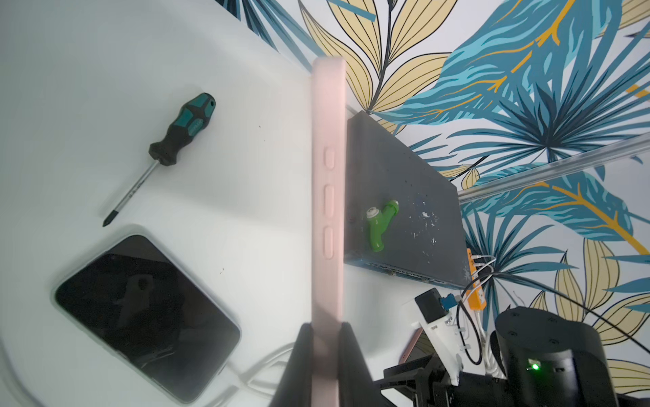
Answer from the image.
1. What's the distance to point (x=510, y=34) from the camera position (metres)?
0.388m
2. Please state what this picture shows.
The picture shows a white work surface with several objects on it, including a screwdriver and a dark-screened device, while a gripper holds a slim pink object in front of a leaf-patterned background.
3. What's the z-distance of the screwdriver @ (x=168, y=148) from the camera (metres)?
0.237m
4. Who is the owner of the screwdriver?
The photo cannot tell.
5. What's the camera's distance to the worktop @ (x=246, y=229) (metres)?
0.290m
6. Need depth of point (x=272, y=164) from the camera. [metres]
0.342m
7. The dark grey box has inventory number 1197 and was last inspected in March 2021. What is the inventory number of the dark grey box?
Inventory number 1197.
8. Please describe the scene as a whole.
A white surface holds a screwdriver, a device with a dark screen, and a dark grey box with a green object on it. A slim pink object is held by dark gripper fingers at the lower edge, and cables and black equipment with a green light appear at the lower right. The background is decorated with blue and yellow leaves.
